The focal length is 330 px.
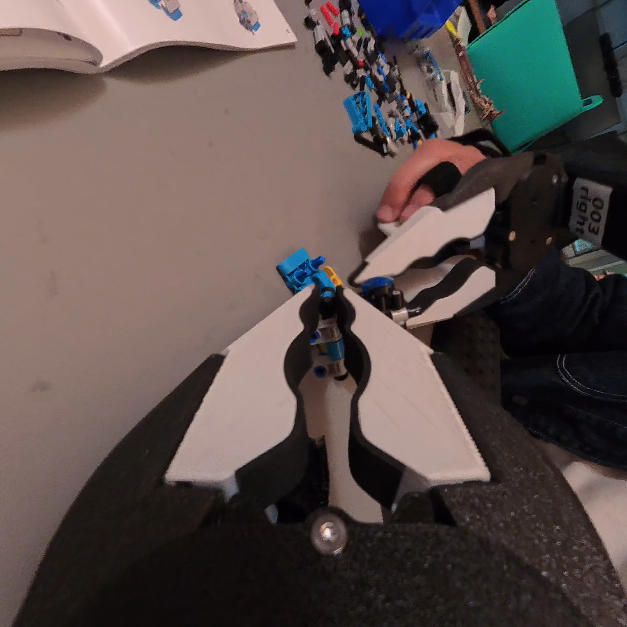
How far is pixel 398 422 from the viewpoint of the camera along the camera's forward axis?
73mm

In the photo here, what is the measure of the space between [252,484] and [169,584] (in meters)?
0.02

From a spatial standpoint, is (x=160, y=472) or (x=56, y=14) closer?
(x=160, y=472)

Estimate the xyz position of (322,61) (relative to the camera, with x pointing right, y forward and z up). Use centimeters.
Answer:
(1.0, 28.9, 21.8)

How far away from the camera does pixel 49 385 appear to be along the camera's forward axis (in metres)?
0.10

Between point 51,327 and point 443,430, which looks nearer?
point 443,430

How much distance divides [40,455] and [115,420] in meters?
0.02

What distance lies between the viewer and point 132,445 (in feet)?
0.23

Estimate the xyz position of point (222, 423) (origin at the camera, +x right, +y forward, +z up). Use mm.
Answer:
(-20, 75, -25)

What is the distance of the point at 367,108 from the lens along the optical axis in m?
0.31

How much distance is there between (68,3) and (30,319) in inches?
4.74

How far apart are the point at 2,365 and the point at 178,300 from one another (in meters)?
0.06

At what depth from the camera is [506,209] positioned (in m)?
0.20

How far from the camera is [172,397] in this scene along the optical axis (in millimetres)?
82

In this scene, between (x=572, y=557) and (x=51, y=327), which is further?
(x=51, y=327)

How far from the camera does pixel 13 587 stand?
86mm

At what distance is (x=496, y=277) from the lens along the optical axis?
225 mm

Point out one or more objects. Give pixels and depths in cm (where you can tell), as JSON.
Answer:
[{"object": "green bin", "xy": [527, 65], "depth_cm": 105.8}, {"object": "open instruction booklet", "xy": [67, 10]}]
